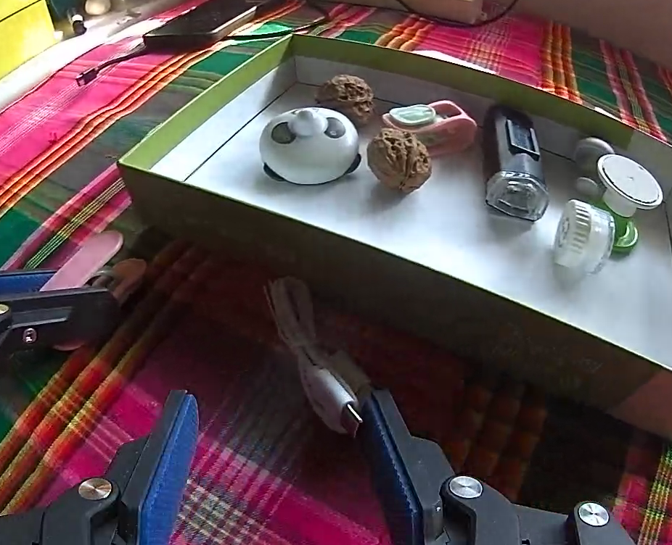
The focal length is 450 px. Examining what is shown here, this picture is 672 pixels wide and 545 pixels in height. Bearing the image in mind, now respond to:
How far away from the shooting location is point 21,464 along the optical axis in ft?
0.373

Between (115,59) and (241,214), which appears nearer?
(241,214)

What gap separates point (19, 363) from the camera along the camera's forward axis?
0.456 ft

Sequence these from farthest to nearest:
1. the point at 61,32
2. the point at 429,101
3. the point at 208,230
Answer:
1. the point at 61,32
2. the point at 429,101
3. the point at 208,230

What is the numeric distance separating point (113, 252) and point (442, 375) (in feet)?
0.398

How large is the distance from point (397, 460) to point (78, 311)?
110 mm

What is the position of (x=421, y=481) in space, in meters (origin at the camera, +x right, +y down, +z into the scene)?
(0.018, 0.040, 0.080)

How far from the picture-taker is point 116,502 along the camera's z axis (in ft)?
0.219

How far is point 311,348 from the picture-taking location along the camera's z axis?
0.463 feet

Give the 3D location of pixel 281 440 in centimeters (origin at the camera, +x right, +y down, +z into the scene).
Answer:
(-1.6, 5.1, 12.7)

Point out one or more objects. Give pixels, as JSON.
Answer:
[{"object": "coiled white USB cable", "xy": [315, 363]}]

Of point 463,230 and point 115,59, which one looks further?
point 115,59

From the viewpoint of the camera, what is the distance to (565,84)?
0.957 feet

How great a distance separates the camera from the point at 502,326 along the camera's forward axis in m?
0.124

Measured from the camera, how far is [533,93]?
0.203 metres

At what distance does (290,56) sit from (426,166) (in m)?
0.122

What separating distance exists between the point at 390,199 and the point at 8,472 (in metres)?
0.187

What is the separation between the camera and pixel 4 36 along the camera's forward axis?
321 mm
